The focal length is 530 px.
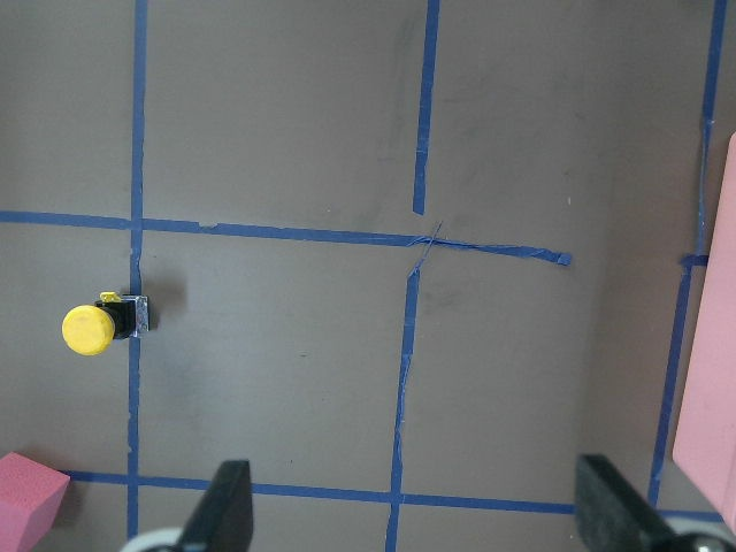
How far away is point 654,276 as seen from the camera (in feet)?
1.520

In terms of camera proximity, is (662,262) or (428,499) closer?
(662,262)

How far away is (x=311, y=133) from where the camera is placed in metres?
0.451

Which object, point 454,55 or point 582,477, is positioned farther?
point 454,55

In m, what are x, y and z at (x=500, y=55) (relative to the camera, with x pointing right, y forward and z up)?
(0.108, 0.440, 0.183)

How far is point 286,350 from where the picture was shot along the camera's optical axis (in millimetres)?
477

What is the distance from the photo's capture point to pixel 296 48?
442 mm

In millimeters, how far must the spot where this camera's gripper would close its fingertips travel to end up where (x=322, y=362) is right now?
323

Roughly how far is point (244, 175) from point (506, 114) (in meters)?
0.227

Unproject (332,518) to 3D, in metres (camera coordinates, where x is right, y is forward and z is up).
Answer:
(-0.034, 0.497, -0.224)

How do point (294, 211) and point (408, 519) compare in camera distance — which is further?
point (408, 519)

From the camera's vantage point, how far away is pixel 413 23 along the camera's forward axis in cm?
43.8

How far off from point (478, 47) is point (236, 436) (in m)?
0.399

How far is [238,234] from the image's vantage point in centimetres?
46.3

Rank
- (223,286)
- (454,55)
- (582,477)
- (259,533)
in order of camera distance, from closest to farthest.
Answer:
1. (582,477)
2. (454,55)
3. (223,286)
4. (259,533)

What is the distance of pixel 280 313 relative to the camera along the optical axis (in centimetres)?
47.2

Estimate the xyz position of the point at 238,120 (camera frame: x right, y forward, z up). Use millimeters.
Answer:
(-110, 450, 133)

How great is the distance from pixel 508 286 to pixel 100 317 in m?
0.330

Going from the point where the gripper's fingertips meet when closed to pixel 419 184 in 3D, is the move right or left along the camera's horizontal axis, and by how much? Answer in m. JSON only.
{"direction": "right", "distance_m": 0.030}

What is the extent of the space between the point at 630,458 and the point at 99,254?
1.674ft

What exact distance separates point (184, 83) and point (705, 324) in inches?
19.13

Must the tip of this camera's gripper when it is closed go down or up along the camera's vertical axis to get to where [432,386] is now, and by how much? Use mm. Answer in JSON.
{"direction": "down", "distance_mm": 40}

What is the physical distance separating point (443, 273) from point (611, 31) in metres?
0.241

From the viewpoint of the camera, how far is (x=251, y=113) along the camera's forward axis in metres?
0.449

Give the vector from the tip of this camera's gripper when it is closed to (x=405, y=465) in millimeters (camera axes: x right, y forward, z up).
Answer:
(21, 330, -114)

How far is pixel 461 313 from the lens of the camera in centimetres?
47.0

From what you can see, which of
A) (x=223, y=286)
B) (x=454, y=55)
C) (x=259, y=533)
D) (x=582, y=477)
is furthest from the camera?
(x=259, y=533)
